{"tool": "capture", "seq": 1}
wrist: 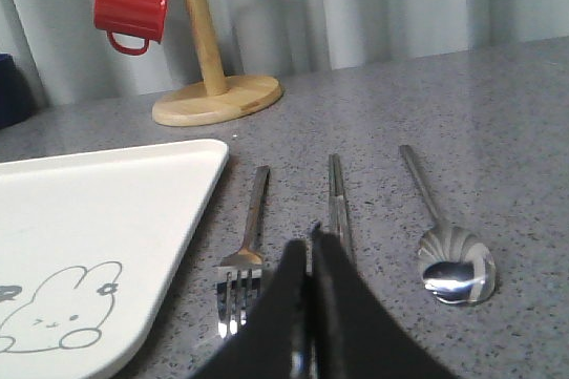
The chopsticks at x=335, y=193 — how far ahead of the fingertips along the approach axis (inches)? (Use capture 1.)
9 inches
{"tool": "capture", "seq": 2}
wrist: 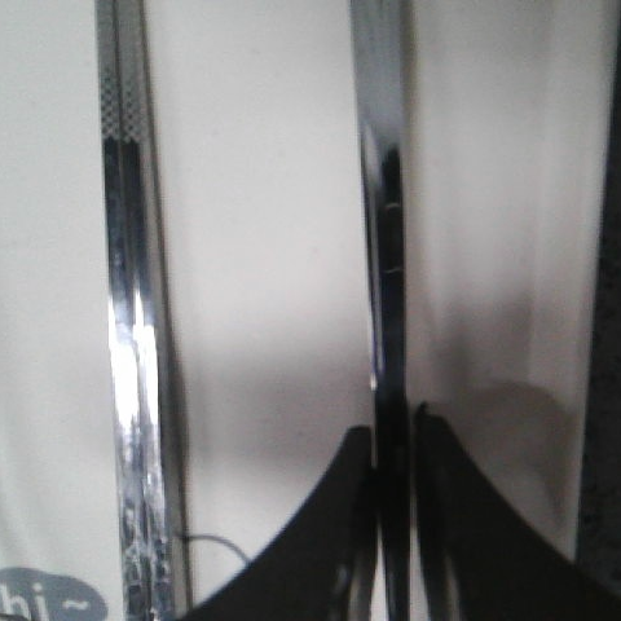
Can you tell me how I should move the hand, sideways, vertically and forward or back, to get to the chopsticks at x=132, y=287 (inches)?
2 inches left / 1 inch up / 1 inch forward
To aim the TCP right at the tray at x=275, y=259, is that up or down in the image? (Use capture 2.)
up
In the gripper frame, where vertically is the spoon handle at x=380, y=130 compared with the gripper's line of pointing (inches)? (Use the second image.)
2 inches up
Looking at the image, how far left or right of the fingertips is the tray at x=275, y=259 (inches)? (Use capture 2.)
1 inch left
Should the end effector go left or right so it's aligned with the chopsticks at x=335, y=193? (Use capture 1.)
right
